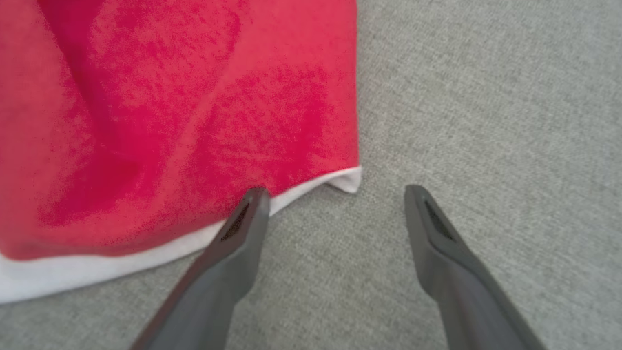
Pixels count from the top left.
Prompt: What's the distance from my viewpoint to the garment seen at (x=123, y=94)? Round it. Say it as you would aloud.
Response: Four inches.

Prompt: Find the distance between the spot at pixel (x=257, y=334) and the camera. Round it. Say it as you would aloud.
Response: Four inches.

Prompt: Tell me the distance from the camera to the spot at pixel (x=144, y=106). Round it. Say it as you would aloud.
Response: Four inches.

Prompt: How far off is the spot at pixel (x=541, y=118) from whoever took this picture? Round it. Say it as you would aloud.
Response: Five inches.

